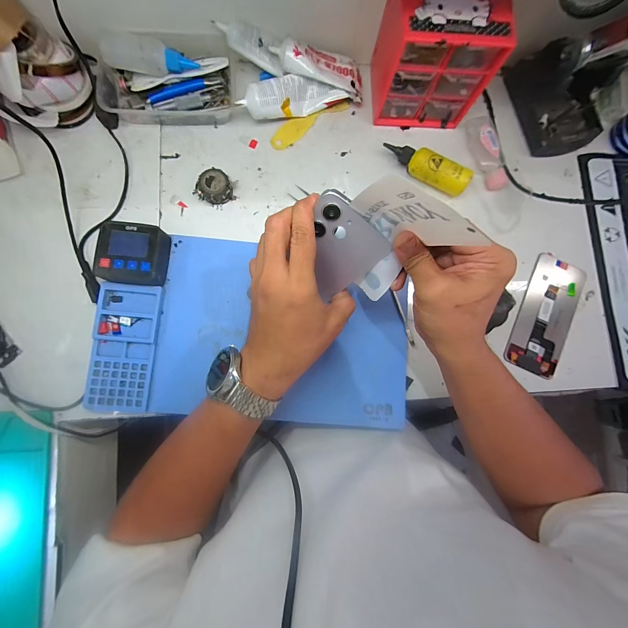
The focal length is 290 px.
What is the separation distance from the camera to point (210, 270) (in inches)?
14.64

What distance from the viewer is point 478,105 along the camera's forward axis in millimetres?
431

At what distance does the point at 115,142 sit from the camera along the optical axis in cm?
38.4

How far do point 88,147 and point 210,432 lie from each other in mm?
406

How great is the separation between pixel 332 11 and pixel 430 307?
17.96 inches

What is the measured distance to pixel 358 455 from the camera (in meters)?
0.329

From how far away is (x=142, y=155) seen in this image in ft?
1.271

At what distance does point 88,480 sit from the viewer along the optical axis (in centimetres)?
38.7

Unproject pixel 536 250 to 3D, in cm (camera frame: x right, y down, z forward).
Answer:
(30.8, -8.7, 40.2)

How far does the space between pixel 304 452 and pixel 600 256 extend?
48.2 centimetres

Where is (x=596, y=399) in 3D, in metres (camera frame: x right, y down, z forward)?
(1.077, 0.325, 1.109)

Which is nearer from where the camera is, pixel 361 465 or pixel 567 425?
pixel 361 465

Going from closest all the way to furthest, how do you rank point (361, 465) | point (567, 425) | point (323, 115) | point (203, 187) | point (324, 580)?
1. point (324, 580)
2. point (361, 465)
3. point (203, 187)
4. point (323, 115)
5. point (567, 425)

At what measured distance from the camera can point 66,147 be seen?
15.20 inches

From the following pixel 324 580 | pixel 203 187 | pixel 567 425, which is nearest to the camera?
pixel 324 580

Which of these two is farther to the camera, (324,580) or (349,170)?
(349,170)

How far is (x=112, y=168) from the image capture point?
38.4cm

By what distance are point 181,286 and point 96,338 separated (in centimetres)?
11.3

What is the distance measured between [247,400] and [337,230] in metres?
0.168

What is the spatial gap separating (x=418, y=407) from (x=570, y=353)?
0.239 m

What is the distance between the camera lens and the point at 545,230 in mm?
410

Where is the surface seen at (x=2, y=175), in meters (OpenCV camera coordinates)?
(-0.391, -0.173, 0.365)

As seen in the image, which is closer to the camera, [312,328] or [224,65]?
[312,328]
